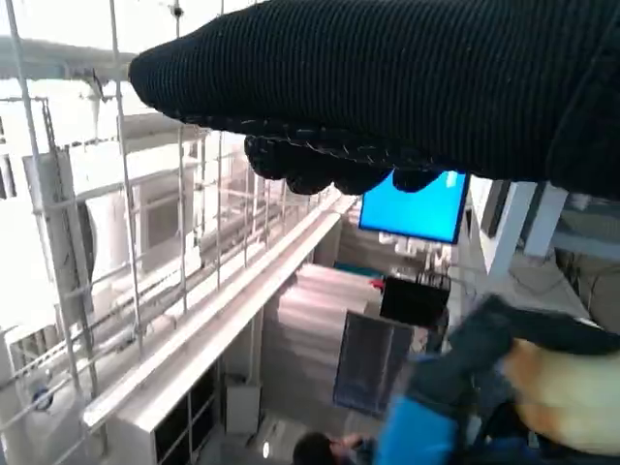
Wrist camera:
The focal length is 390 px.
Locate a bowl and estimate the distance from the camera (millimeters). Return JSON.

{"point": null, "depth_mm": null}

what depth is the glove located at 407,96 at
Use millimeters. Roughly is fine. Return JSON.

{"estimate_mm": 60}

